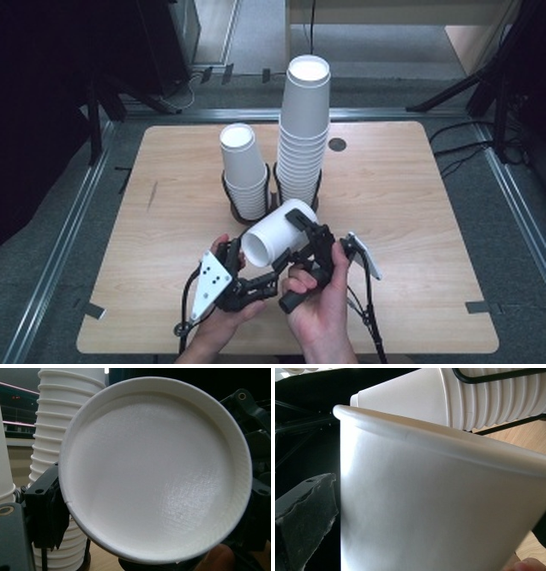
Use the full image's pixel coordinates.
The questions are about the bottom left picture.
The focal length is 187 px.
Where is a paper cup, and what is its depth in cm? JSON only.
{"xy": [155, 470], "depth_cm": 8.6}
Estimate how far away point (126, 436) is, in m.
0.088
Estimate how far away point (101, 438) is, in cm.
8.6
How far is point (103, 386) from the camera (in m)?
0.238
